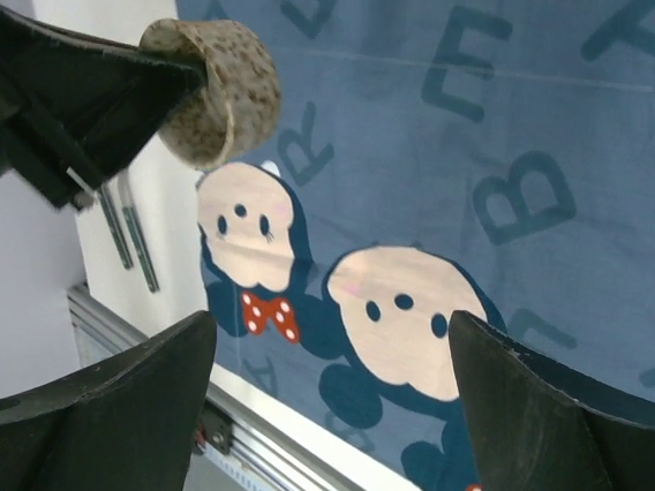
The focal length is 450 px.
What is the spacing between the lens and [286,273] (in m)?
0.428

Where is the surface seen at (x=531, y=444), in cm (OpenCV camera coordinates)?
(3.9, 3.8, 8.4)

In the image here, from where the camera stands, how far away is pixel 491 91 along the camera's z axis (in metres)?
0.266

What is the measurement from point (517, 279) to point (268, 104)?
0.193m

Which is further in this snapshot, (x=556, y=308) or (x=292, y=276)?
(x=292, y=276)

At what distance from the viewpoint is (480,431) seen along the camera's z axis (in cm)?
11.4

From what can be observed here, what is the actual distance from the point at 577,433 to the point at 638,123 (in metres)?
0.221

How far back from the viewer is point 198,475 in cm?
71.8

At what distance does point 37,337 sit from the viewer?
0.771m

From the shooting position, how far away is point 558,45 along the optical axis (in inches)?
9.36

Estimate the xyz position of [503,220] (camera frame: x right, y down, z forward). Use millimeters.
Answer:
(113, -16, 286)

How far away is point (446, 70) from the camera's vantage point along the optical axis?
0.279 metres

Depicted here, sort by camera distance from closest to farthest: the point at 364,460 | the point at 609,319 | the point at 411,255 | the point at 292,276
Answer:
the point at 609,319 < the point at 411,255 < the point at 292,276 < the point at 364,460

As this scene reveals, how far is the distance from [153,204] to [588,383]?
0.516 m

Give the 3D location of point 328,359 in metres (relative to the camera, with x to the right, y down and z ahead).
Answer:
(0.001, 0.110, 0.435)

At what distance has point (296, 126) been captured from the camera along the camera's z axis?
0.365m

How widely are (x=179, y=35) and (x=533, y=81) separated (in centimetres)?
18.8

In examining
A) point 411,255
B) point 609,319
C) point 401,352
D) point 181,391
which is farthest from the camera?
point 401,352

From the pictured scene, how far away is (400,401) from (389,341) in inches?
2.42

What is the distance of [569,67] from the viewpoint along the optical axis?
23.8 cm

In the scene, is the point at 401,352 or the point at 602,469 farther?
the point at 401,352

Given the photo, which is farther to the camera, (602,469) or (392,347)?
(392,347)

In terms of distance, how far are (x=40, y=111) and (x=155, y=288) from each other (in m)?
0.445
